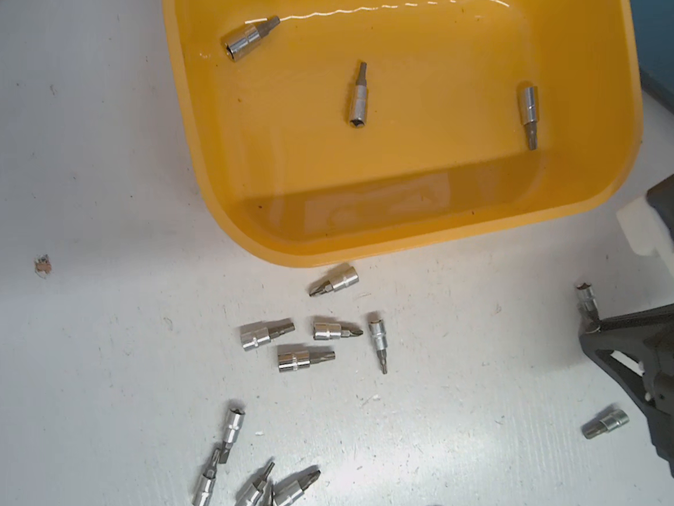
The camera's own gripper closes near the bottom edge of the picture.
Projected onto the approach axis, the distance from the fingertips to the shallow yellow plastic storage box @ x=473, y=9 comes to 10.0 inches.
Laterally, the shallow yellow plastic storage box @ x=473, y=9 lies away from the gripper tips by 4.5 inches right.
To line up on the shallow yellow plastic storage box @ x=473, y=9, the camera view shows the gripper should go up.
